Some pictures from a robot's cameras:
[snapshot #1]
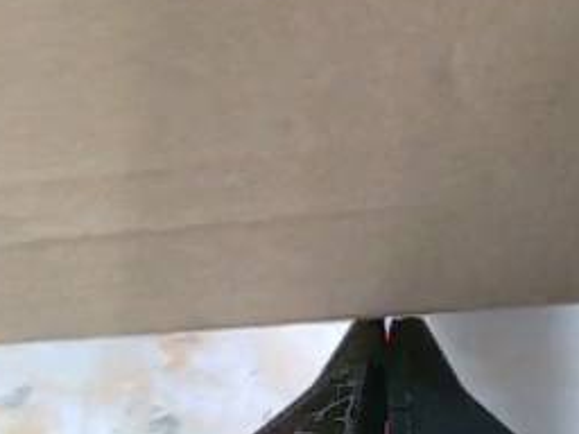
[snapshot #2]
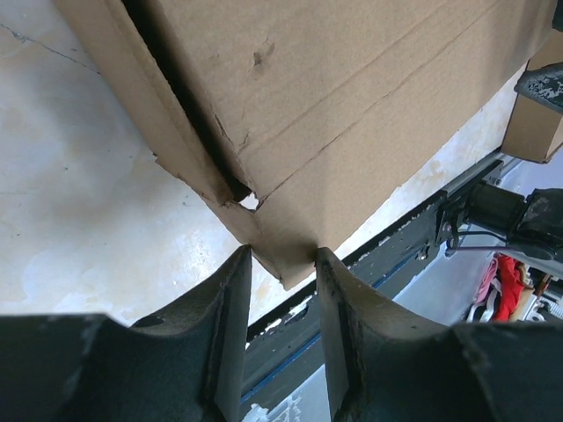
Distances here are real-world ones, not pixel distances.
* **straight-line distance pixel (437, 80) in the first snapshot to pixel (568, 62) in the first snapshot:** 18 millimetres
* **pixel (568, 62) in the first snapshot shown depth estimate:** 118 millimetres
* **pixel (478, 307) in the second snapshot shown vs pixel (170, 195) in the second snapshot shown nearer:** pixel (170, 195) in the second snapshot shown
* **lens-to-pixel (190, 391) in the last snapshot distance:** 60 millimetres
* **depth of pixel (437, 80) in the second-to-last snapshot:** 122 millimetres
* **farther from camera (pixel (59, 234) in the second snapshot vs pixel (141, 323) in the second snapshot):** pixel (59, 234) in the second snapshot
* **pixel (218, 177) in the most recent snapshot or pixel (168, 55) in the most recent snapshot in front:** pixel (168, 55) in the most recent snapshot
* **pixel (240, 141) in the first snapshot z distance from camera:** 128 millimetres
